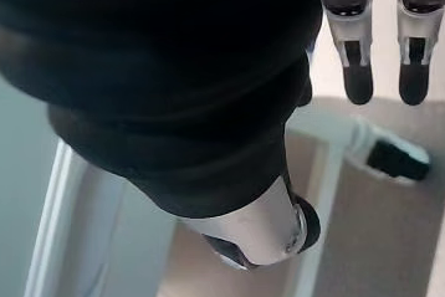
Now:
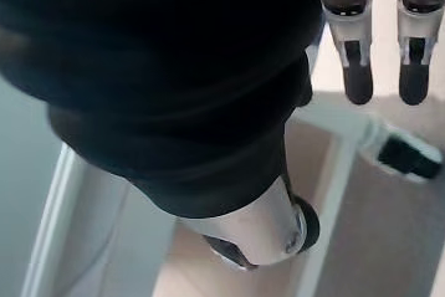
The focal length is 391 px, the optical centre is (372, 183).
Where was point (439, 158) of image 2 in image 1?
[427, 159]
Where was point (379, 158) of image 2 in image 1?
[368, 162]
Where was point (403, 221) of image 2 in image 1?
[393, 225]
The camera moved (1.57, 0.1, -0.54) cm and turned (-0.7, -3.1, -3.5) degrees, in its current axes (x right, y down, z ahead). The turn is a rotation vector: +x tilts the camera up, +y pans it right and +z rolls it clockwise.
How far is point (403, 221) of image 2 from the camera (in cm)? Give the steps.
Same point in image 1: (393, 225)
Lens distortion: small
With the camera's turn undone = (393, 225) rotated by (0.7, 3.1, 3.5) degrees = (412, 222)
Shift in x = 412 − 403 = 9 px, too small to triangulate
Estimated depth ≈ 69.2 cm
